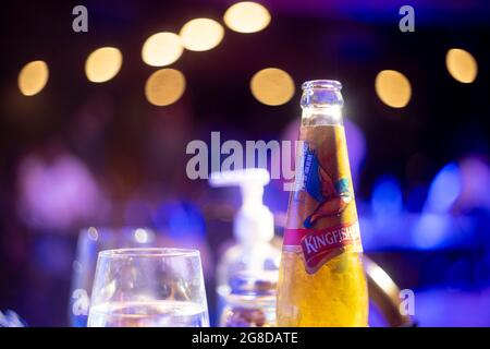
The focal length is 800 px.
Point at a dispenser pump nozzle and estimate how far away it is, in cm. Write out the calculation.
Pixel: (252, 203)
Edges: (237, 170), (260, 240)
Apparent size = √((260 − 237)² + (240 − 170)²) = 74 px
Physical size ≈ 6.5 cm
Depth = focal length × physical size ÷ apparent size = 800 × 6.5 ÷ 74 = 70.3 cm
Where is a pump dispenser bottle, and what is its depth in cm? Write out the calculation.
Pixel: (246, 230)
Edges: (219, 314), (250, 168)
Apparent size = √((250 − 219)² + (314 − 168)²) = 149 px
Physical size ≈ 13.6 cm
Depth = focal length × physical size ÷ apparent size = 800 × 13.6 ÷ 149 = 73.0 cm
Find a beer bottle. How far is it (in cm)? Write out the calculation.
Pixel: (322, 221)
Edges: (322, 80), (322, 324)
Apparent size = 324 − 80 = 244 px
Physical size ≈ 13.7 cm
Depth = focal length × physical size ÷ apparent size = 800 × 13.7 ÷ 244 = 44.9 cm
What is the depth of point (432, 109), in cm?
94.0
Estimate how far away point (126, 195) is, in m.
0.92
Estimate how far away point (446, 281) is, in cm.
96.7
